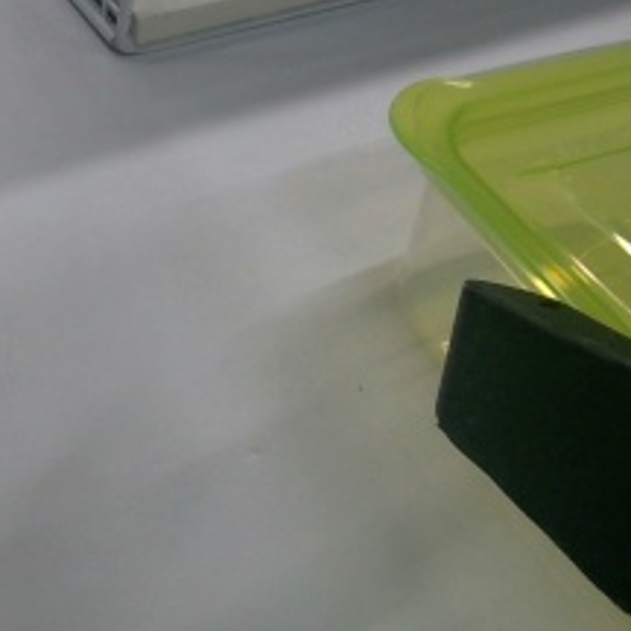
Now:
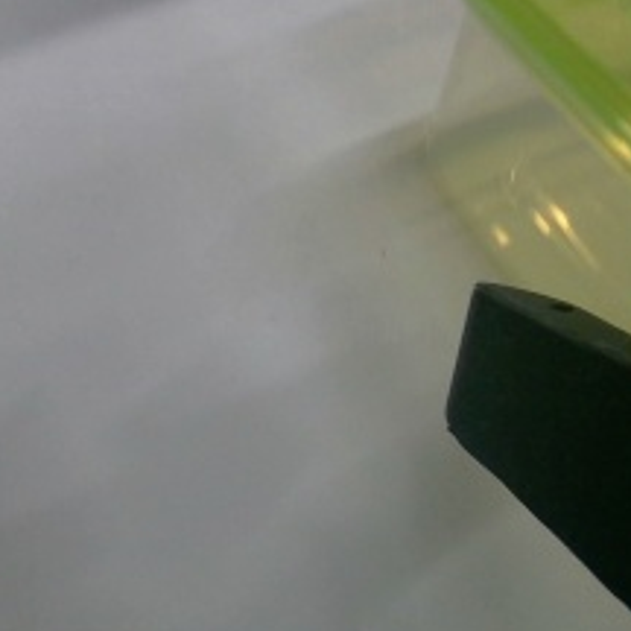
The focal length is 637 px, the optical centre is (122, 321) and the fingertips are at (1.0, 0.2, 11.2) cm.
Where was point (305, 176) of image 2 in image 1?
[287, 309]
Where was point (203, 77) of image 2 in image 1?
[194, 212]
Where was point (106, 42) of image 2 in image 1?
[107, 177]
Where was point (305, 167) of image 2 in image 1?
[287, 301]
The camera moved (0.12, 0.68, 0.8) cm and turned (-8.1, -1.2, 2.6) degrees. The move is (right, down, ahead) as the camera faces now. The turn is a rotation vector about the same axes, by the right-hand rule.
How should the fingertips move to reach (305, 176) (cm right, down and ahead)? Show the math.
In image 1: (287, 309)
Lens distortion: small
Without the rotation = (287, 309) rotated by (8.1, 1.2, -2.6) degrees = (301, 210)
Disparity in y = 210 - 176 = 34 px
Pixels from centre = 210 - 321 = -111 px
Depth = (focal length * move down - pixels from centre * move ahead) / disparity = (637 * 0.68 - (-111) * 0.8) / 34 = (433.16 - (-88.8)) / 34 = 521.96 / 34 = 15.4 cm
Right of the camera = (x - centre x) * depth / focal length = (305 - 122) * 15.4 / 637 = 4.4 cm
Down from the camera = (y - centre y) * depth / focal length = (176 - 321) * 15.4 / 637 = -3.5 cm
Offset = (right, down, depth) - fingertips = (4.4, -3.5, 15.4) - (1.0, 0.2, 11.2) = (3.4, -3.7, 4.2) cm
Would closing now pinch that exact spot? no
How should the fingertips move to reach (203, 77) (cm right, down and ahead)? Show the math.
In image 1: (194, 212)
Lens distortion: small
Without the rotation = (194, 212) rotated by (8.1, 1.2, -2.6) degrees = (203, 112)
Disparity in y = 112 - 77 = 35 px
Pixels from centre = 112 - 321 = -209 px
Depth = (focal length * move down - pixels from centre * move ahead) / disparity = (637 * 0.68 - (-209) * 0.8) / 35 = (433.16 - (-167.2)) / 35 = 600.36 / 35 = 17.2 cm
Right of the camera = (x - centre x) * depth / focal length = (203 - 122) * 17.2 / 637 = 2.2 cm
Down from the camera = (y - centre y) * depth / focal length = (77 - 321) * 17.2 / 637 = -6.6 cm
Offset = (right, down, depth) - fingertips = (2.2, -6.6, 17.2) - (1.0, 0.2, 11.2) = (1.2, -6.8, 6.0) cm
Would closing now pinch that exact spot? no
